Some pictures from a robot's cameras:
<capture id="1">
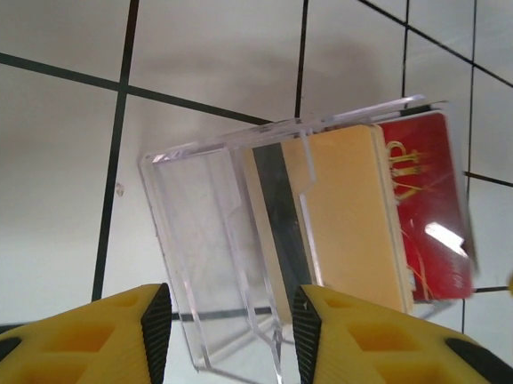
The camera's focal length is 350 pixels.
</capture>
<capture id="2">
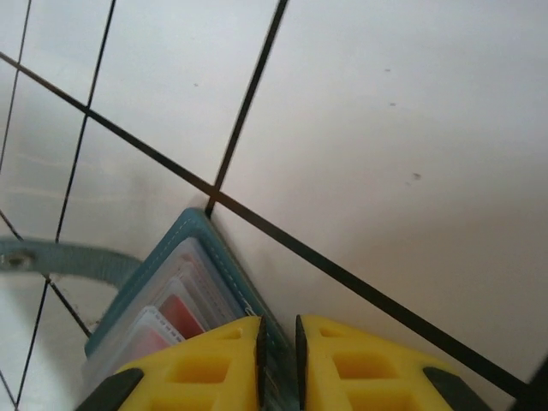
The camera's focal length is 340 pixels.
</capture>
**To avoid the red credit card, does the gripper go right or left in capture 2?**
right

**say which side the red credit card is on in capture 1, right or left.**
right

